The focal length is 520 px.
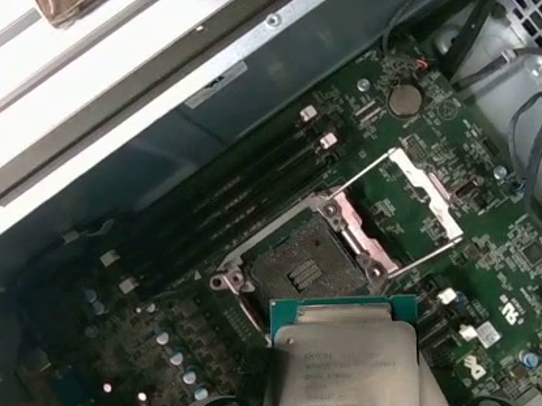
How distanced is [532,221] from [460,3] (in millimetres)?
150

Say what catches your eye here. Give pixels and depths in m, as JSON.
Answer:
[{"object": "chip", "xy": [345, 394], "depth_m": 0.155}]

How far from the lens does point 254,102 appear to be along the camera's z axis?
10.96 inches

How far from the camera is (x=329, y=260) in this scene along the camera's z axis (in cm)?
31.7

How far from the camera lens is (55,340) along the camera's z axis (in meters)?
0.337

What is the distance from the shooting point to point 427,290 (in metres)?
0.307

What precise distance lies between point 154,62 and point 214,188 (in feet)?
0.506

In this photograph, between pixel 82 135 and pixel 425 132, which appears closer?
pixel 82 135

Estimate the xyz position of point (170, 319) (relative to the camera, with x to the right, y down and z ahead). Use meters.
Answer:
(-0.061, 0.071, 0.331)

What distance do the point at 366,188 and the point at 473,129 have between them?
0.251 ft

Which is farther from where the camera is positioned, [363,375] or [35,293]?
[35,293]

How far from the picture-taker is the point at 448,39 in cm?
32.7

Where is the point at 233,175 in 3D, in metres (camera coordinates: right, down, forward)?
(-0.023, -0.017, 0.327)

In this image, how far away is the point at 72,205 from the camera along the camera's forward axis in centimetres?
25.9

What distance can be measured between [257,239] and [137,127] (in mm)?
156

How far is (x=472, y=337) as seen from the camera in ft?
0.959

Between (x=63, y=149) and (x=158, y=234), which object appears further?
(x=158, y=234)

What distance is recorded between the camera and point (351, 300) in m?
0.170
